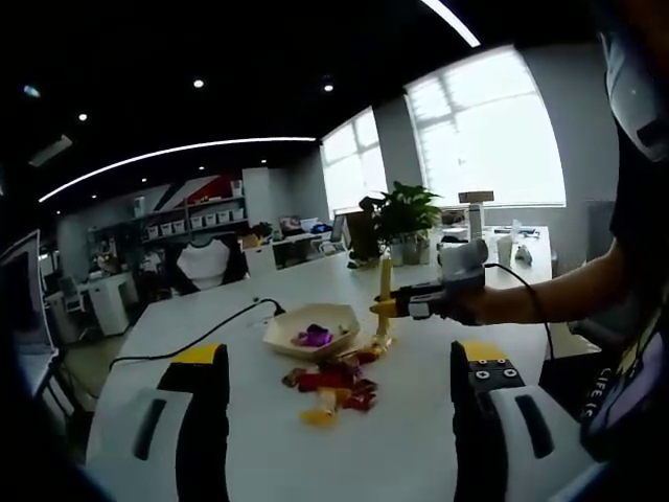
pixel x=366, y=371 vs pixel x=468, y=194 farther ... pixel x=468, y=194
pixel x=302, y=234 vs pixel x=283, y=404 farther ... pixel x=302, y=234
pixel x=400, y=235 vs pixel x=422, y=181 farther ... pixel x=422, y=181
pixel x=415, y=78 depth estimate (metres) ... 2.0
